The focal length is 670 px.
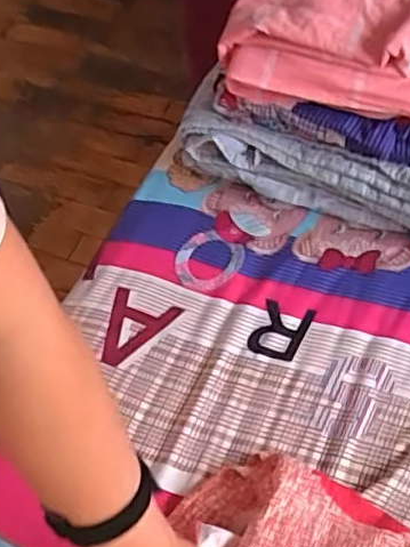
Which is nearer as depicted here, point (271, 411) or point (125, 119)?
point (271, 411)

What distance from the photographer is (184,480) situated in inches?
27.94

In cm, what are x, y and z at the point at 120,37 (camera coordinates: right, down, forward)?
(-23.3, -65.7, 190.4)

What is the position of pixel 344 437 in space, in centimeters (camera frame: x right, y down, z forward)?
(15.1, 17.9, 71.5)

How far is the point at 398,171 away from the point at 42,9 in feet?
5.079

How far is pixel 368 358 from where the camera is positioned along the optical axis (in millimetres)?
759

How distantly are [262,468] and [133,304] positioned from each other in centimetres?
26.5

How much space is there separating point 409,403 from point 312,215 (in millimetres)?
280

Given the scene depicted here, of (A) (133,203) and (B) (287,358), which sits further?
(A) (133,203)

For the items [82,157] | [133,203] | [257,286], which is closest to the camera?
[257,286]

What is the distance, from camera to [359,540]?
0.615m

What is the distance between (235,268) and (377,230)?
0.617ft

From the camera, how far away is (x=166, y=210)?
3.044 ft

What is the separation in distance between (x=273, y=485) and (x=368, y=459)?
0.110m

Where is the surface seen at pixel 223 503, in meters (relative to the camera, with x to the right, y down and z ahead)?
(0.019, 0.235, 0.677)

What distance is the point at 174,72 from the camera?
1721mm

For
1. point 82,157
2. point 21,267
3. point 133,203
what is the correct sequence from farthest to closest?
1. point 82,157
2. point 133,203
3. point 21,267

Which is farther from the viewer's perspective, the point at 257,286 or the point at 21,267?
the point at 257,286

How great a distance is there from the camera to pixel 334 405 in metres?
0.734

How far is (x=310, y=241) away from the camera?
0.856m

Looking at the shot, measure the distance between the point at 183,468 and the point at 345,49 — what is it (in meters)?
0.492

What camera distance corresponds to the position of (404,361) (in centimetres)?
74.9

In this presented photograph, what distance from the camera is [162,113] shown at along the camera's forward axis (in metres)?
1.661
